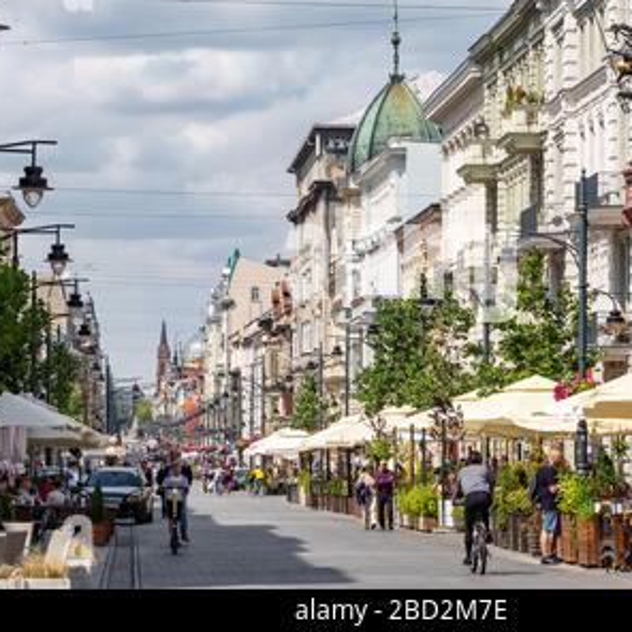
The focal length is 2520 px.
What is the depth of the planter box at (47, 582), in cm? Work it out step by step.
Edge pixels: (24, 583), (70, 583)
Real span ≈ 34.8 cm
Apparent span = 70 - 24 = 46 px
Depth = focal length · real span / apparent span = 2520 · 34.8 / 46 = 1906.4 cm
